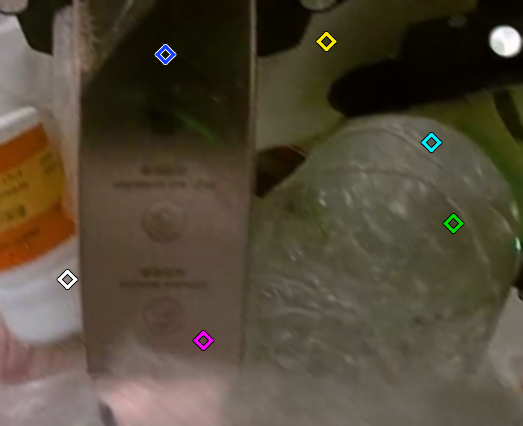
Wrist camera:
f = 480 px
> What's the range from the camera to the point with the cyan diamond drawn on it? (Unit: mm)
The camera is 117mm from the point with the cyan diamond drawn on it.
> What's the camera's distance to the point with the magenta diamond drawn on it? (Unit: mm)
Depth: 89mm.
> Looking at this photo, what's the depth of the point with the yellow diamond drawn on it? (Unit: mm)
It's 186mm away.
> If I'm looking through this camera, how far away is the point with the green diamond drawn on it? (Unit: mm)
Somewhere near 116mm.
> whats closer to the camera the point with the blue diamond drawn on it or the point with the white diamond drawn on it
Pretty sure it's the point with the blue diamond drawn on it.
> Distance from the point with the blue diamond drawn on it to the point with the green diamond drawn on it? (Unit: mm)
Roughly 82mm in a straight line.
